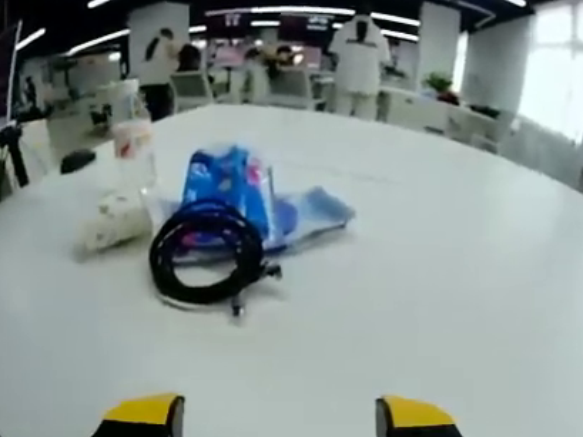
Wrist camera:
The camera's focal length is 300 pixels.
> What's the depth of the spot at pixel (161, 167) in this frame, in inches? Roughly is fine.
21
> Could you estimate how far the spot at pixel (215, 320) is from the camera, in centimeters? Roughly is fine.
23
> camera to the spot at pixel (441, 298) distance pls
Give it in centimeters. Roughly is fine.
27
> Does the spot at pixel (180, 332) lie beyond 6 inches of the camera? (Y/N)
Y
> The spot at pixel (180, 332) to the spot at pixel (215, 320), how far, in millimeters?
31
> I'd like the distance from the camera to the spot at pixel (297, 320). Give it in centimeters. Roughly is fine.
24
